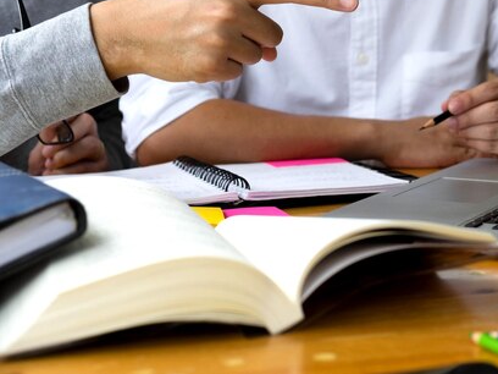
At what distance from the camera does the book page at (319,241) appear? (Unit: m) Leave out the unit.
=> 0.843
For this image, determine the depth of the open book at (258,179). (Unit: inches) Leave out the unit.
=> 46.4
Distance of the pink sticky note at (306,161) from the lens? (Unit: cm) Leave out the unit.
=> 130.1
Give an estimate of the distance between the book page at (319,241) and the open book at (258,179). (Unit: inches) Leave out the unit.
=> 13.5
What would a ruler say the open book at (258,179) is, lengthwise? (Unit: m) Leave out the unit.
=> 0.288
